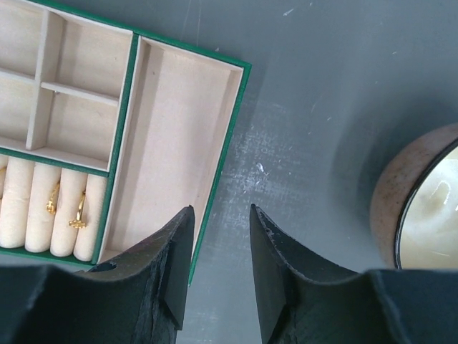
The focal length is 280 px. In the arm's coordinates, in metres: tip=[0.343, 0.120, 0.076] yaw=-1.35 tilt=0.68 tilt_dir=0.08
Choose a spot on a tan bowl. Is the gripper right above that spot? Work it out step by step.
Tan bowl: at (399, 183)
Spot straight below the gripper: (216, 193)
Gap right in the picture ≈ 0.105 m
Gap up in the picture ≈ 0.013 m
Picture right, in the arm's axes = (cos(yaw), sin(yaw)) = (cos(-1.35), sin(-1.35)) = (0.219, -0.976)
Picture up, in the arm's axes = (-sin(yaw), cos(yaw)) = (0.976, 0.219)
Move = gap right · picture right + gap up · picture up = 0.105 · (0.219, -0.976) + 0.013 · (0.976, 0.219) = (0.036, -0.100) m
New position = tip + move = (0.343, 0.120) + (0.036, -0.100) = (0.379, 0.020) m
Distance to move = √(0.036² + (-0.100)²) = 0.106 m
Lined up (within 0.02 m)? 0.106 ≥ 0.02, so no
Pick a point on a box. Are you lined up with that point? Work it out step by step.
Box: at (131, 107)
Spot straight below the gripper: (216, 193)
Gap right in the picture ≈ -0.053 m
Gap up in the picture ≈ 0.055 m
Picture right, in the arm's axes = (cos(yaw), sin(yaw)) = (cos(-1.35), sin(-1.35)) = (0.219, -0.976)
Picture up, in the arm's axes = (-sin(yaw), cos(yaw)) = (0.976, 0.219)
Move = gap right · picture right + gap up · picture up = -0.053 · (0.219, -0.976) + 0.055 · (0.976, 0.219) = (0.042, 0.064) m
New position = tip + move = (0.343, 0.120) + (0.042, 0.064) = (0.385, 0.184) m
Distance to move = √(0.042² + 0.064²) = 0.077 m
Lined up (within 0.02 m)? 0.077 ≥ 0.02, so no
